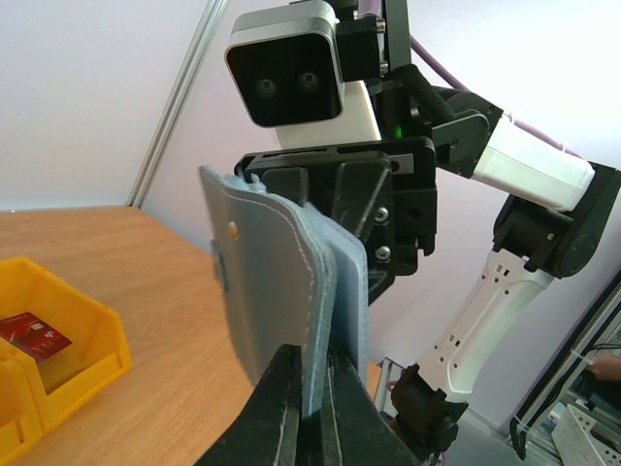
If a hook dragged the yellow bin near (x=42, y=393) horizontally until it reached the nearer side edge of the picture, would it move right or left?
Answer: left
If this image were rotated 180 degrees, which side of the red card near (x=24, y=330) would the gripper be on, right or left?
Answer: left
Were the red card near (x=24, y=330) dragged directly toward the gripper, would it drift left or right in this view?
Answer: right
